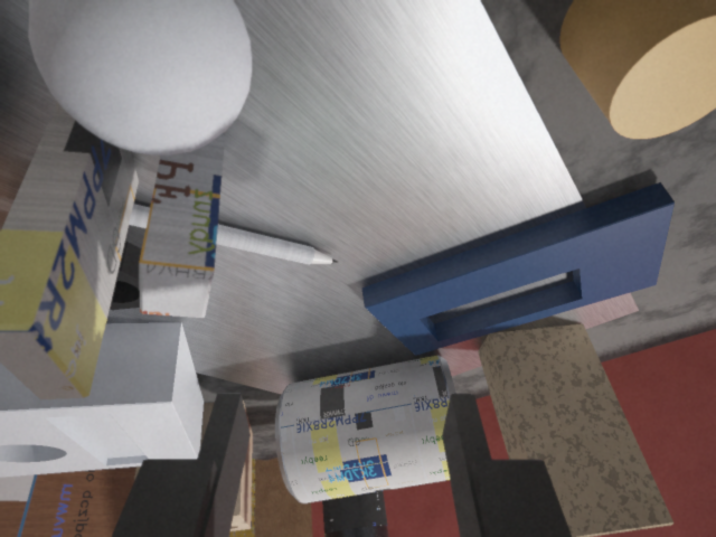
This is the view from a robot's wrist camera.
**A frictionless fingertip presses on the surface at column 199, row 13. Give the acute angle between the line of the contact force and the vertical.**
about 63°

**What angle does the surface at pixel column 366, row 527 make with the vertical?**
about 1°

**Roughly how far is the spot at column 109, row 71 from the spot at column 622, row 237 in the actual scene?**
about 18.7 cm

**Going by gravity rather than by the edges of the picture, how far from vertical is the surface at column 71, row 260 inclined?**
about 0°

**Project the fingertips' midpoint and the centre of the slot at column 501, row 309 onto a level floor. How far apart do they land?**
about 10.4 cm

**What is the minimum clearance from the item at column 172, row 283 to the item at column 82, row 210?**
about 0.8 cm

